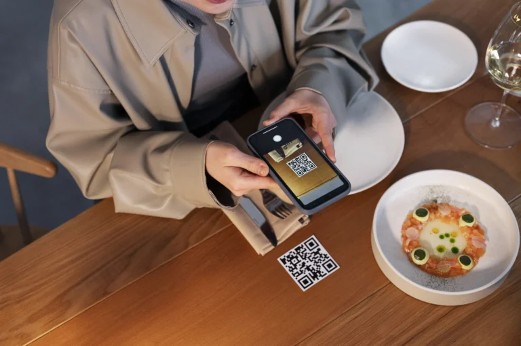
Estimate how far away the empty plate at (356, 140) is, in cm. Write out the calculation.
Opposite edges: (258, 129), (404, 129)
True size ≈ 22.5 cm
Apparent size = 404 − 258 = 146 px
Focal length ≈ 720 px
Depth = focal length × true size ÷ apparent size = 720 × 22.5 ÷ 146 = 111.0 cm
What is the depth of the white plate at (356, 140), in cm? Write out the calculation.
Opposite edges: (258, 129), (404, 129)
True size ≈ 22.5 cm
Apparent size = 404 − 258 = 146 px
Depth = focal length × true size ÷ apparent size = 720 × 22.5 ÷ 146 = 111.0 cm
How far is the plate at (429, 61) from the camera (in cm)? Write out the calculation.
Opposite edges: (381, 56), (478, 56)
True size ≈ 16.1 cm
Apparent size = 478 − 381 = 97 px
Depth = focal length × true size ÷ apparent size = 720 × 16.1 ÷ 97 = 119.5 cm
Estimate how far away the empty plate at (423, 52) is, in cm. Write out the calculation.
Opposite edges: (381, 57), (478, 57)
True size ≈ 16.1 cm
Apparent size = 478 − 381 = 97 px
Depth = focal length × true size ÷ apparent size = 720 × 16.1 ÷ 97 = 119.5 cm
